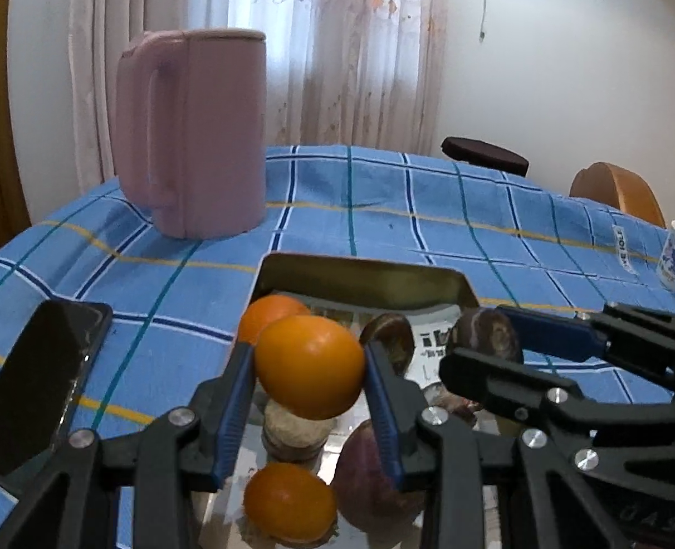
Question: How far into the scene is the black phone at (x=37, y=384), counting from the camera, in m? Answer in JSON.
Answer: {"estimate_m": 0.144}

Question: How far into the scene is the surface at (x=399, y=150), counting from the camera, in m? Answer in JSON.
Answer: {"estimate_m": 2.095}

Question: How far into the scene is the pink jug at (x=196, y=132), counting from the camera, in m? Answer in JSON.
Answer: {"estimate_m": 0.275}

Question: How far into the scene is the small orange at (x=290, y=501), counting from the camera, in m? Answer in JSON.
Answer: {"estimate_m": 0.109}

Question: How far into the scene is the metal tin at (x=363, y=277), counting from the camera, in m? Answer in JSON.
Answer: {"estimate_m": 0.248}

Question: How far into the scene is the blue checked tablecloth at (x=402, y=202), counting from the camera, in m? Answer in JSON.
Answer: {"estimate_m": 0.424}

